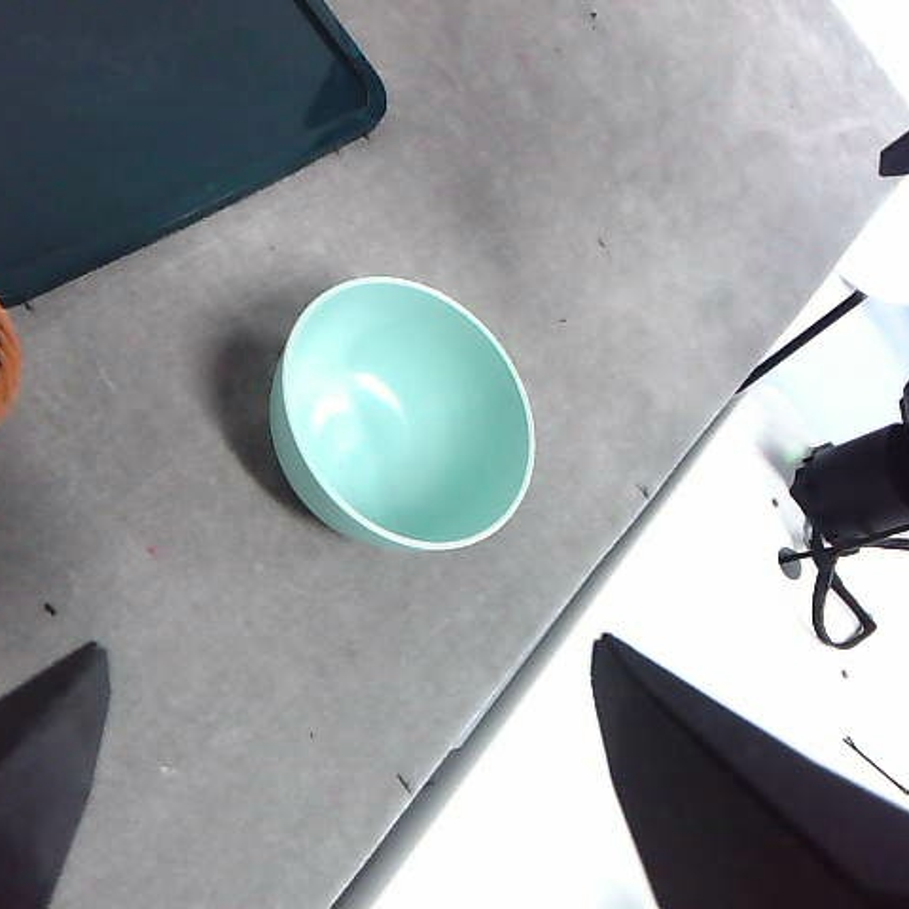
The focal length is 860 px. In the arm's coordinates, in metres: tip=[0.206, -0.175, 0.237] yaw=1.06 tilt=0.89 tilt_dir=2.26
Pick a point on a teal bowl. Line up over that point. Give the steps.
Teal bowl: at (400, 402)
Going straight down, the gripper lands at: (105, 788)
Offset right in the picture ≈ 0.116 m
Offset up in the picture ≈ 0.175 m
Picture right, in the arm's axes = (cos(yaw), sin(yaw)) = (cos(1.06), sin(1.06)) = (0.489, 0.872)
Picture up, in the arm's axes = (-sin(yaw), cos(yaw)) = (-0.872, 0.489)
Move = offset right · picture right + offset up · picture up = 0.116 · (0.489, 0.872) + 0.175 · (-0.872, 0.489) = (-0.096, 0.187) m
Target = tip + move = (0.206, -0.175) + (-0.096, 0.187) = (0.110, 0.012) m
Length of the move = √((-0.096)² + 0.187²) = 0.210 m
Lined up before the move (within 0.02 m)? 0.210 ≥ 0.02, so no
